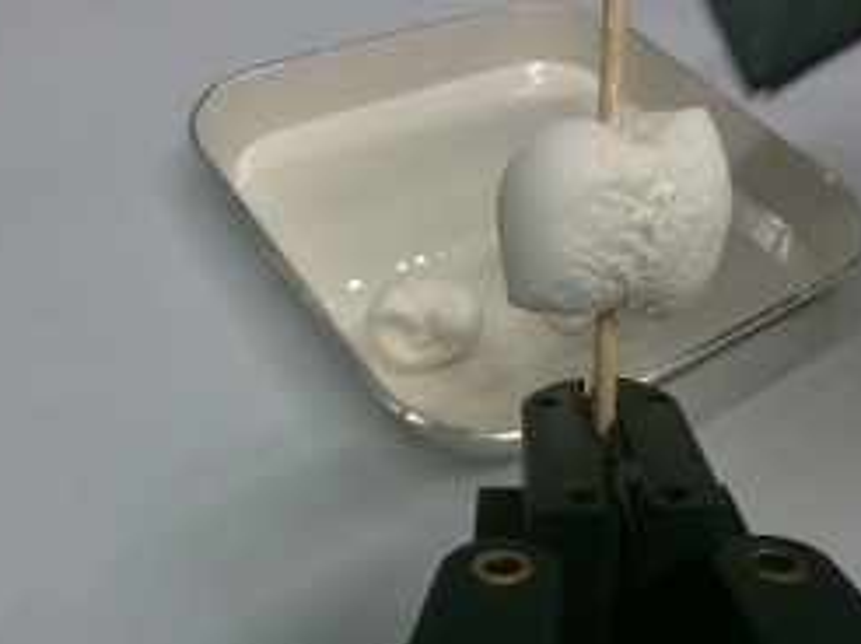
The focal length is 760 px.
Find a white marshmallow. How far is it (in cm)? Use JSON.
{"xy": [617, 211], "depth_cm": 10.0}
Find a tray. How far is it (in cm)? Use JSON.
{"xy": [306, 106], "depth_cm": 23.5}
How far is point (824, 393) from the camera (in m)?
0.20
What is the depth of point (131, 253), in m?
0.20
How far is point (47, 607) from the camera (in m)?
0.14
